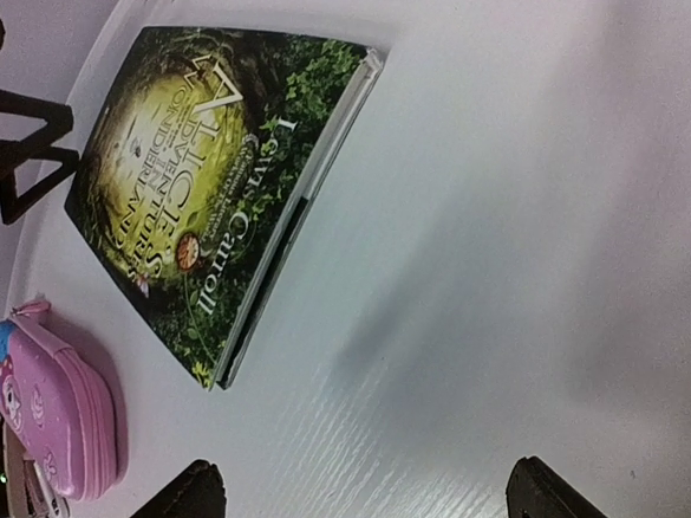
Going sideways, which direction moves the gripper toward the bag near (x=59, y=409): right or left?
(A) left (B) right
A
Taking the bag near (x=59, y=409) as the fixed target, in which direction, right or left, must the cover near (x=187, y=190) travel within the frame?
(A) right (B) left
B
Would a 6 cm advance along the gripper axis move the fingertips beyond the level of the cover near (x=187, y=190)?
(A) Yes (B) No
B
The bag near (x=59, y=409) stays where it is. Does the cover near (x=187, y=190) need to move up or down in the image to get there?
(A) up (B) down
B
